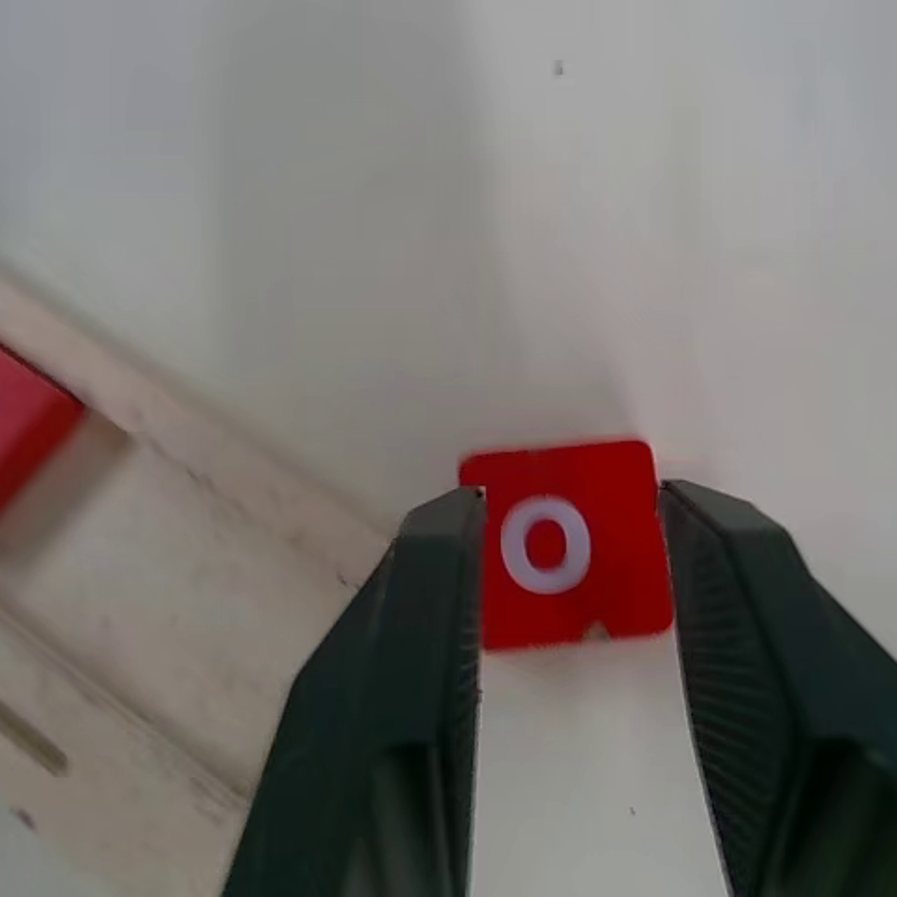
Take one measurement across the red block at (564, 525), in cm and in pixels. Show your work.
True span ≈ 3.0 cm
Opposite edges: (556, 449), (576, 639)
Apparent span = √((576 - 556)² + (639 - 449)²) = 191 px
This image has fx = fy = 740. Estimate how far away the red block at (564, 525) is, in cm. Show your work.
Distance from the camera = focal length × true span / apparent span = 740 × 3.0 / 191 = 11.6 cm
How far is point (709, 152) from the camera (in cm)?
15.1
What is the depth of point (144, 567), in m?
0.129
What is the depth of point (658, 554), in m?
0.112
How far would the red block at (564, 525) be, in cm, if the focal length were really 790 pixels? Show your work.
Distance from the camera = focal length × true span / apparent span = 790 × 3.0 / 191 = 12.4 cm
